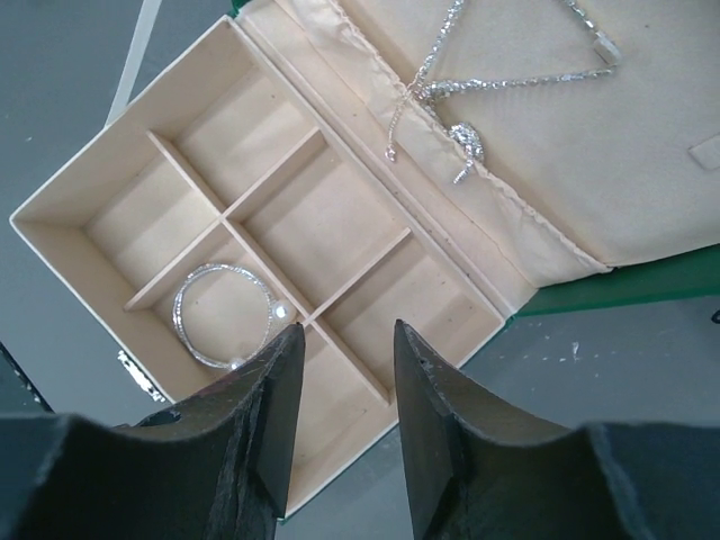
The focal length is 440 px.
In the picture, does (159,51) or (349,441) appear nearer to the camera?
(349,441)

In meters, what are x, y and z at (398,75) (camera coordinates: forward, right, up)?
(0.205, 0.018, 0.092)

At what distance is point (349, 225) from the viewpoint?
11.46 inches

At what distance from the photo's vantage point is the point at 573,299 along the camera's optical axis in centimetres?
19.6

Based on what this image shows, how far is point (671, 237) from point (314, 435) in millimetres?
235

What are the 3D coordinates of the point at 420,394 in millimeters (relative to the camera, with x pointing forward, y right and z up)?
(93, 13, -25)

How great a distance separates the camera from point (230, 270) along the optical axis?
293 mm

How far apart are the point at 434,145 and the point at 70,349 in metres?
0.276

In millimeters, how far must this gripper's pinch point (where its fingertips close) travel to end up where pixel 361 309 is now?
146

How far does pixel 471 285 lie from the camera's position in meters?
0.238

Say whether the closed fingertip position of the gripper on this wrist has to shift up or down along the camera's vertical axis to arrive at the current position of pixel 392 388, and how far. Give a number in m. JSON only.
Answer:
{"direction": "down", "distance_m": 0.057}

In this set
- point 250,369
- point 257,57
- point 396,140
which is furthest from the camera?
point 257,57

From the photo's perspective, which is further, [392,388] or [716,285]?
[392,388]

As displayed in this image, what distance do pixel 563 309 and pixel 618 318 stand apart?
4.81 inches

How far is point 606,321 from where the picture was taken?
0.291 meters

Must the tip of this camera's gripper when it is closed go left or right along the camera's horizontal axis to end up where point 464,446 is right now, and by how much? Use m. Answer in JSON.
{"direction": "right", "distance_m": 0.018}

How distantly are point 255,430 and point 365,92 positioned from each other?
0.198m

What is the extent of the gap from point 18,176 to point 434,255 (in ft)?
0.943

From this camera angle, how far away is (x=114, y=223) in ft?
0.964

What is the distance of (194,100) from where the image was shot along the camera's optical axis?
0.902 ft

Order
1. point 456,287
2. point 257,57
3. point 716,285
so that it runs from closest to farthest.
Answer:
point 716,285
point 257,57
point 456,287

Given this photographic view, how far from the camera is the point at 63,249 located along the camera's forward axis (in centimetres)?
26.0

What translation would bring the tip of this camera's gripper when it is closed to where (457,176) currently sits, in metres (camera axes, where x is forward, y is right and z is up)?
(0.062, 0.050, 0.067)

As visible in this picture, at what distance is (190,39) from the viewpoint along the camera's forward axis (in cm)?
29.4

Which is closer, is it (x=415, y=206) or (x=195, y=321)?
(x=415, y=206)

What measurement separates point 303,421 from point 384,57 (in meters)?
0.227

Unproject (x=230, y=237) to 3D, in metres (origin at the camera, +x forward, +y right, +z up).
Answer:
(0.292, -0.086, 0.024)
